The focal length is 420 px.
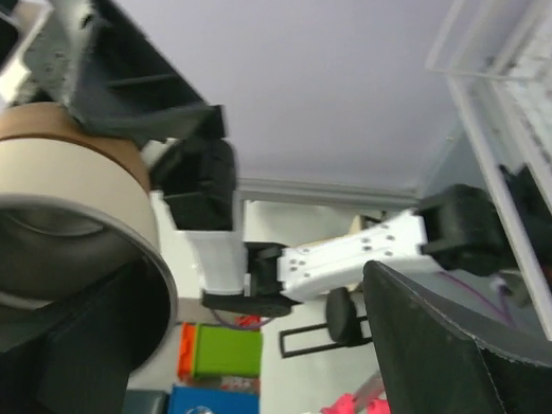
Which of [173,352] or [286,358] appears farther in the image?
[173,352]

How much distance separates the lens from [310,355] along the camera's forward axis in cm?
234.8

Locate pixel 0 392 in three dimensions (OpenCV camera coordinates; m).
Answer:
(-0.042, 0.028, 0.060)

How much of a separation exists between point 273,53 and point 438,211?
1.081 feet

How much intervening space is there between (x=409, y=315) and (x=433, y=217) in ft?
1.220

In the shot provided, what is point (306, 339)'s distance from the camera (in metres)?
2.227

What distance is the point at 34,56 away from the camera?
0.218 meters

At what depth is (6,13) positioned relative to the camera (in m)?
0.224

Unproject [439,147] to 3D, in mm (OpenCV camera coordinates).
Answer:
(289, -105, 753)

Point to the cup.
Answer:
[39,207]

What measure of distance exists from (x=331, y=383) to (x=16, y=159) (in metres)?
2.395

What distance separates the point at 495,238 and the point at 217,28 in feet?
1.436

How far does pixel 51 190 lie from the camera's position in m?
0.099

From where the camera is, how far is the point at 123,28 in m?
0.200

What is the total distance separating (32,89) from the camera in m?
0.227

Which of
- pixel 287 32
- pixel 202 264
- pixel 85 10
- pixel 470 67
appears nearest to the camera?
pixel 85 10

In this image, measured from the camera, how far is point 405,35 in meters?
0.593

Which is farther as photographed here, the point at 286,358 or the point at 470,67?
the point at 286,358
